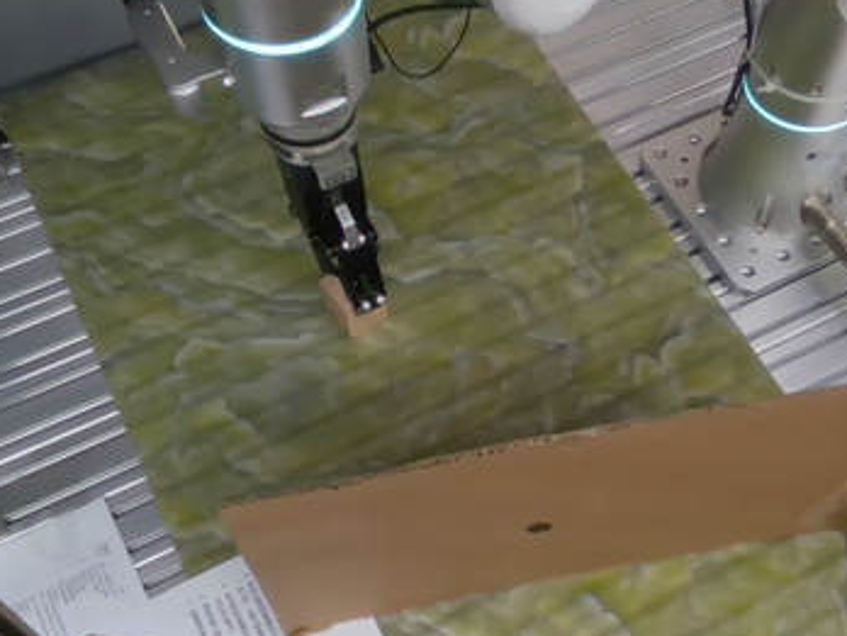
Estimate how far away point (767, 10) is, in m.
1.031
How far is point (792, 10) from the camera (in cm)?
99.3
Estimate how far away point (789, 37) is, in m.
1.010
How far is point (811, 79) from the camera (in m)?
1.031
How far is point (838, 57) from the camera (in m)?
1.003
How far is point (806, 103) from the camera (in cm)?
105.7
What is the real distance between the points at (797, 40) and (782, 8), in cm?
3.1
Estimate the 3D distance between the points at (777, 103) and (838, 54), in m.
0.086
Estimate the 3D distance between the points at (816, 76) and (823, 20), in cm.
6.4
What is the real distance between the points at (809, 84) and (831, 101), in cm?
3.2
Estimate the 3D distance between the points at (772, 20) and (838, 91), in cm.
9.0
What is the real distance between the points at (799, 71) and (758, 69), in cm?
5.3
